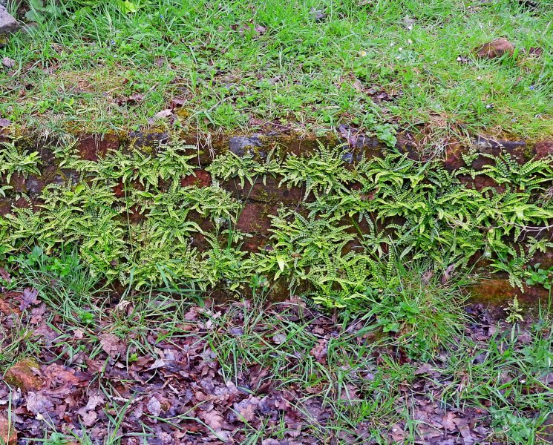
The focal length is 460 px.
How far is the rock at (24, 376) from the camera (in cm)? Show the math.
Edges: (4, 378), (43, 378)
True size ≈ 23.6 cm
Size in the image = 43 - 4 = 39 px
Depth = focal length × true size / size in the image = 460 × 23.6 / 39 = 278.4 cm
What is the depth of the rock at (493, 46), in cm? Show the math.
Edges: (476, 52), (513, 46)
True size ≈ 32.2 cm
Size in the image = √((513 - 476)² + (52 - 46)²) = 37 px
Depth = focal length × true size / size in the image = 460 × 32.2 / 37 = 400.3 cm
